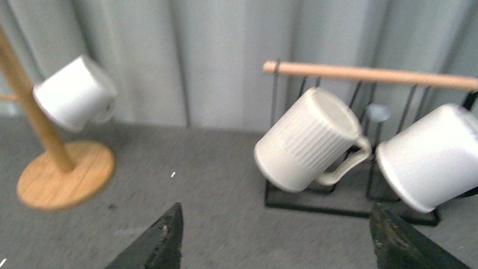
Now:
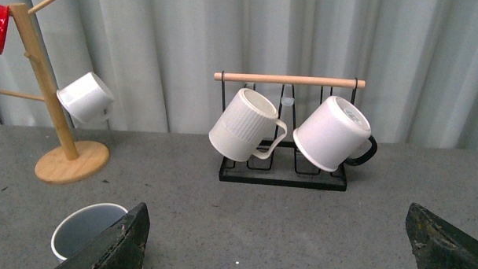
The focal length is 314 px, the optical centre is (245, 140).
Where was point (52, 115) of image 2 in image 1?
[31, 119]
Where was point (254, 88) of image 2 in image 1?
[318, 83]
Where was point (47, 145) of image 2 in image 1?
[32, 145]
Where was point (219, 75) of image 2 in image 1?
[272, 66]
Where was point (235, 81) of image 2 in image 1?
[294, 73]
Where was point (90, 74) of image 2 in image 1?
[81, 59]
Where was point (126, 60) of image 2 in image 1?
[130, 35]
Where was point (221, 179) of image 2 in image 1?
[267, 205]
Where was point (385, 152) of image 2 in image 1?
hidden
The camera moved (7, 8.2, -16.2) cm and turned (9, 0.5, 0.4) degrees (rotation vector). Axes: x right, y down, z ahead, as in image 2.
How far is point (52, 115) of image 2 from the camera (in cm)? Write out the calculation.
In image 1: (31, 119)
Lens distortion: small
Without the rotation = (31, 119) rotated by (-9, -0.5, -0.4) degrees = (27, 170)
Disparity in y = 170 − 115 = 55 px
Pixels from centre = 170 − 140 = 30 px
Depth = (focal length × move down − pixels from centre × move ahead) / disparity = (314 × 8.2 − 30 × (-16.2)) / 55 = (2574.8 − (-486)) / 55 = 3060.8 / 55 = 55.7 cm
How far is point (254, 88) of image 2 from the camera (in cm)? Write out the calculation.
In image 1: (318, 83)
Lens distortion: small
Without the rotation = (318, 83) rotated by (-9, -0.5, -0.4) degrees = (314, 133)
Disparity in x = 314 − 254 = 60 px
Pixels from centre = 314 − 245 = 69 px
Depth = (focal length × move right − pixels from centre × move ahead) / disparity = (314 × 7 − 69 × (-16.2)) / 60 = (2198 − (-1117.8)) / 60 = 3315.8 / 60 = 55.3 cm
